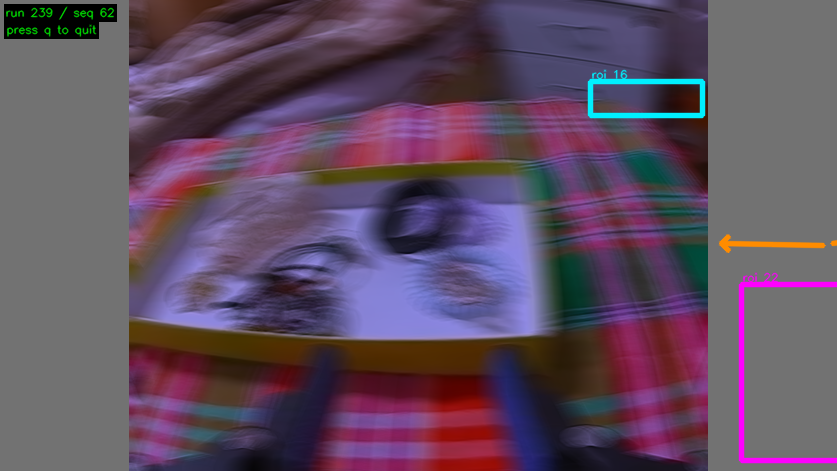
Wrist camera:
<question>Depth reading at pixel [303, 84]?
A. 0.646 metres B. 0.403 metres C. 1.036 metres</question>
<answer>A</answer>
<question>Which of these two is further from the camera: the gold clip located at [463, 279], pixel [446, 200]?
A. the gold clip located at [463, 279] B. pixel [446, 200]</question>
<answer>B</answer>
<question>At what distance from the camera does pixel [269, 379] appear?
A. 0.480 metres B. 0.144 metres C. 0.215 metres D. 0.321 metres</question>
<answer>C</answer>
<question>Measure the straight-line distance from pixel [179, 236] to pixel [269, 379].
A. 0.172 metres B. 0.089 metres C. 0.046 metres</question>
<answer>A</answer>
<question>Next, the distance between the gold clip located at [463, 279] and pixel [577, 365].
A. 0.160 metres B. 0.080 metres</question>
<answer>B</answer>
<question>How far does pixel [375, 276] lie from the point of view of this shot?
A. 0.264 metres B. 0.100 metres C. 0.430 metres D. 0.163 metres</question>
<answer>A</answer>
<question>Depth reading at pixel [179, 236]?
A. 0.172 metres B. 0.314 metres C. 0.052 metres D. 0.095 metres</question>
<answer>B</answer>
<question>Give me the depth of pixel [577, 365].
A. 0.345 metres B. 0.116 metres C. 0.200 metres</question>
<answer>C</answer>
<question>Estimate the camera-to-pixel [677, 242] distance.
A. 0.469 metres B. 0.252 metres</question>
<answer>B</answer>
